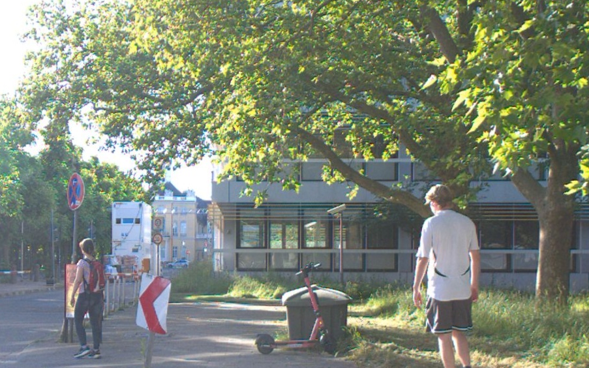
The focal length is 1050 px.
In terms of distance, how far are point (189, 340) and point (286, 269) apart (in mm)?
27787

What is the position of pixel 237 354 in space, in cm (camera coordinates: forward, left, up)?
(1498, 81, -233)

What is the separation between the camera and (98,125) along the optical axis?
3096 cm

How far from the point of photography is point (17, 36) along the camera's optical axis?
91.9 feet

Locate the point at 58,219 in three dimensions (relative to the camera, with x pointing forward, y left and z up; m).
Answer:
(65.70, 14.97, -2.11)

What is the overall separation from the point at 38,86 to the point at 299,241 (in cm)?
2074

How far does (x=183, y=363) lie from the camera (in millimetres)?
13762

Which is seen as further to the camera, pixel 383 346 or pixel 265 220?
pixel 265 220

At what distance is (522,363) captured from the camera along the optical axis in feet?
42.5

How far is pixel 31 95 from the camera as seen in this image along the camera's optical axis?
27.0 meters

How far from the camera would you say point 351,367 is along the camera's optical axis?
1297cm

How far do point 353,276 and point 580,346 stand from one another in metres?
31.6

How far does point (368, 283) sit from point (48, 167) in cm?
4001

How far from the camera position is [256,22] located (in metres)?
29.3

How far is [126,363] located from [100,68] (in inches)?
577

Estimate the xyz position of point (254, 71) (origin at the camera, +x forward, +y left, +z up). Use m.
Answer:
(17.45, 0.68, 1.76)

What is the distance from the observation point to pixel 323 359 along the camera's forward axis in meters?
14.1

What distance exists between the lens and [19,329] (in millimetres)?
21914

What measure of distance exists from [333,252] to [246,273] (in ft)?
12.4
